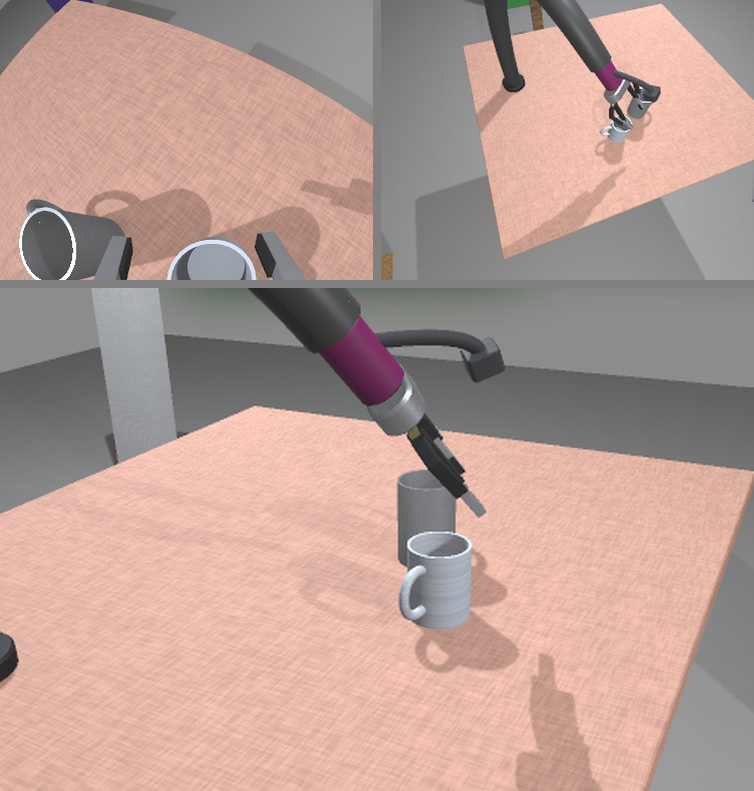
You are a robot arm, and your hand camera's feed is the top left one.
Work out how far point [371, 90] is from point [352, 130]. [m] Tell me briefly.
The segment joining point [371, 90] and point [352, 130] has a length of 1.256 metres.
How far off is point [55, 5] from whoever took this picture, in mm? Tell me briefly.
Relative to the camera, point [55, 5] sits at a depth of 1156 millimetres.
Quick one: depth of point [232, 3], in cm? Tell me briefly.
From where the picture was taken, point [232, 3] is about 149.5 centimetres away.
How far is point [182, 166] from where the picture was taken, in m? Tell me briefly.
The estimated depth of point [182, 166] from the camera is 0.267 metres.
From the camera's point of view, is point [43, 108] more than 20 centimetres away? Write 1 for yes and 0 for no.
1
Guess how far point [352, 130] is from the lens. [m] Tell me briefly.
Measured from the camera, point [352, 130] is 0.244 metres away.
